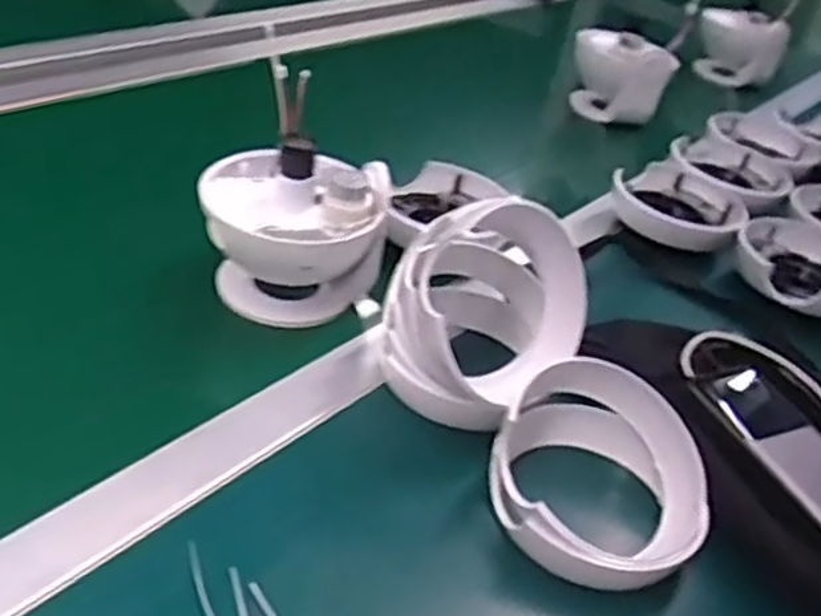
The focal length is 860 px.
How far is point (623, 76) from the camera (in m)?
0.940
